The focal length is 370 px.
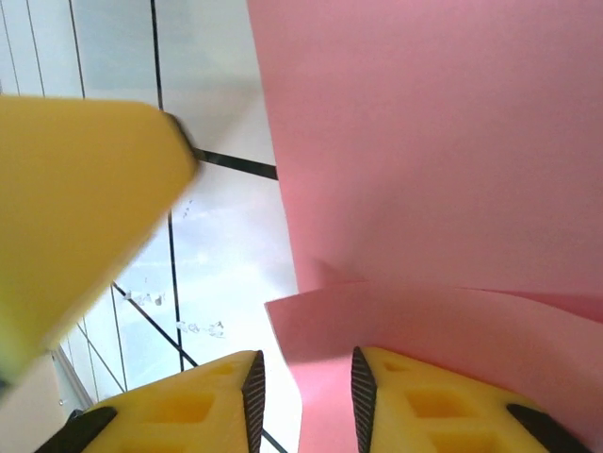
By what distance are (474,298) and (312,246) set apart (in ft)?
0.143

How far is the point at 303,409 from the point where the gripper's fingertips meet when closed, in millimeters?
36

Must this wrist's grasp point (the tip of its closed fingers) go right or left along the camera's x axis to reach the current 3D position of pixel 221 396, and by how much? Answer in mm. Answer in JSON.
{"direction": "left", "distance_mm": 16}

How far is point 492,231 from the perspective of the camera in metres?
0.067

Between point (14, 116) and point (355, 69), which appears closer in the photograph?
point (14, 116)

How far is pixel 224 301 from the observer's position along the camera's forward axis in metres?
0.143

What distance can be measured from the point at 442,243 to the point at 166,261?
0.454ft

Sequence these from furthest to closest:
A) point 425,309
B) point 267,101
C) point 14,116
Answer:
1. point 267,101
2. point 425,309
3. point 14,116

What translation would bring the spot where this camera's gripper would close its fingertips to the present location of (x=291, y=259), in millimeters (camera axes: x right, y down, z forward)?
(-5, -26, 16)

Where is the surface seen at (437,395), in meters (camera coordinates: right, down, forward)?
(0.026, 0.031, 0.070)

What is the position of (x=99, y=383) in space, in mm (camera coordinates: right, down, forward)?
(-197, 149, 360)

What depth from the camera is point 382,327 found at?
3.52 inches

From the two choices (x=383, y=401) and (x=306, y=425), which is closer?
(x=383, y=401)

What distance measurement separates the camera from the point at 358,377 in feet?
0.279

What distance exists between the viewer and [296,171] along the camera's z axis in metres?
0.100

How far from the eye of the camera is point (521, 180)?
6.2 cm

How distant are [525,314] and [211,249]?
107mm

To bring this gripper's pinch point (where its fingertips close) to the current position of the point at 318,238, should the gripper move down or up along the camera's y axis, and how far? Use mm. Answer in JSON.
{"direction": "up", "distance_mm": 32}

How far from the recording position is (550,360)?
0.064m

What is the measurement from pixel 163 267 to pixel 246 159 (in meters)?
0.091

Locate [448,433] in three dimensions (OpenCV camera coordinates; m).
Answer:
(0.023, 0.031, 0.057)

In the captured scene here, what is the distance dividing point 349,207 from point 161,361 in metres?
0.173

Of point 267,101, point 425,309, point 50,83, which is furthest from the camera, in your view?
point 50,83

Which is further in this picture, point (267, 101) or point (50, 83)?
point (50, 83)

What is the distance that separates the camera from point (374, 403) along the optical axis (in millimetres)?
69

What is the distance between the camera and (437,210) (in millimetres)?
73

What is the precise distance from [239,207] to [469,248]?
0.245ft
